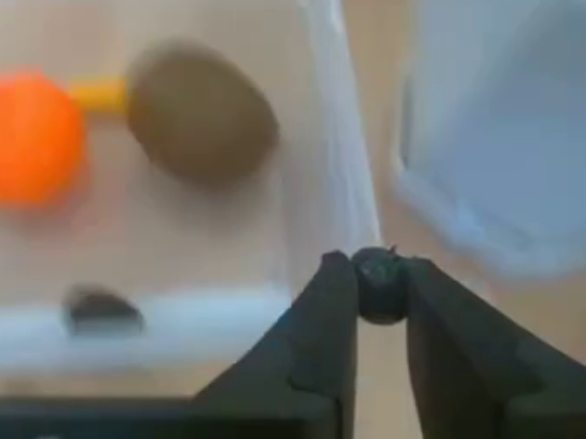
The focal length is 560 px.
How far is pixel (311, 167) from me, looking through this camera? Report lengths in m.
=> Estimated at 0.252 m.
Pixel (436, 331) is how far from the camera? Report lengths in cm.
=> 7.9 cm.
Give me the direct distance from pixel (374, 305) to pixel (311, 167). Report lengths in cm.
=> 15.3 cm
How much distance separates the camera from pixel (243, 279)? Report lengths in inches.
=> 8.8 in, roughly.
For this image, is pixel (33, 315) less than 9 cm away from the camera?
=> No.
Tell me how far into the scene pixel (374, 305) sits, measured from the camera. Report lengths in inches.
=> That's 4.1 in.
